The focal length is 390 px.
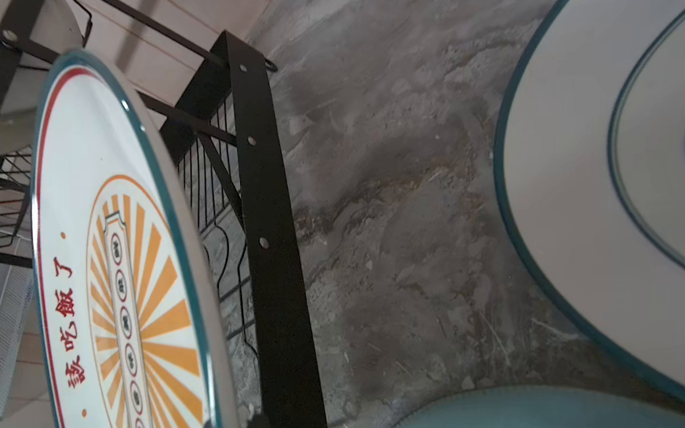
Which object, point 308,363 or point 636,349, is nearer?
point 636,349

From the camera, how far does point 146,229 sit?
0.124m

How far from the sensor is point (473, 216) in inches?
9.47

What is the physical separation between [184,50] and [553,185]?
0.514m

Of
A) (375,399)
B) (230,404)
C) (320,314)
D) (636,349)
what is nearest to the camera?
(230,404)

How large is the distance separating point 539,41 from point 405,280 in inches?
5.18

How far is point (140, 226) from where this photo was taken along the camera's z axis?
0.127 metres

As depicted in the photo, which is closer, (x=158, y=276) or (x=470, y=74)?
(x=158, y=276)

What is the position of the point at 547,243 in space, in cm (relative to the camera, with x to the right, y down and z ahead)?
(8.1, 1.2, 19.7)

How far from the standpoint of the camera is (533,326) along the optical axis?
20.8cm

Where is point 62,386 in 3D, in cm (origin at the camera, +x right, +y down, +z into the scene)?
(-15.4, 9.1, 18.4)

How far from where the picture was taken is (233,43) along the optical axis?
0.387 m

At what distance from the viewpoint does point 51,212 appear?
0.558 ft

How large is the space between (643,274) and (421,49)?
18.2 centimetres

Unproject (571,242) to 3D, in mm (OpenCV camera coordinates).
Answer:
(90, 11, 197)

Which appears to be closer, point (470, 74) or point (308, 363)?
point (308, 363)

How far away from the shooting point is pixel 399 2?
12.95 inches

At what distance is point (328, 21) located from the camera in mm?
392

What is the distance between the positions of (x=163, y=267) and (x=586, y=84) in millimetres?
201

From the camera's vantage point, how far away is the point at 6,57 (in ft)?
0.619

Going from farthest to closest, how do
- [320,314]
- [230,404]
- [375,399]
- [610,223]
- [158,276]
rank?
[320,314] → [375,399] → [610,223] → [158,276] → [230,404]

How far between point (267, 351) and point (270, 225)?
91 millimetres

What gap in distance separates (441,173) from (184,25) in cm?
44.0
